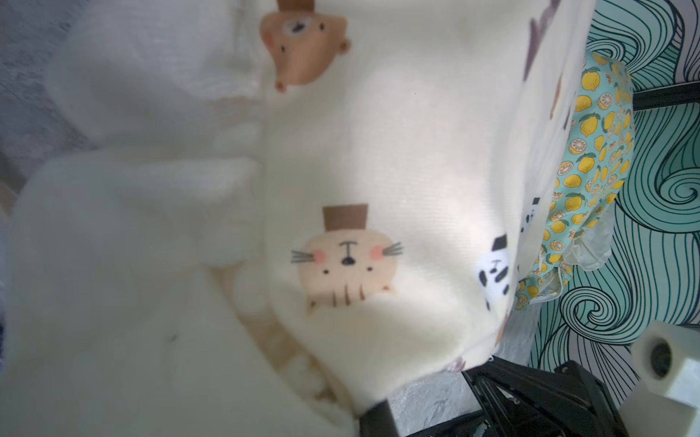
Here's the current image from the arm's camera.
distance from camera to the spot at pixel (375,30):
7 cm.
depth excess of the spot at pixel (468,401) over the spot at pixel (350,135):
34 cm.
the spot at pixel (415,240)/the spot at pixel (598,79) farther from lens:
The spot at pixel (598,79).
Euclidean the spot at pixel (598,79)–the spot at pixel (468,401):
48 cm.
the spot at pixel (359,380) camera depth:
7 cm.
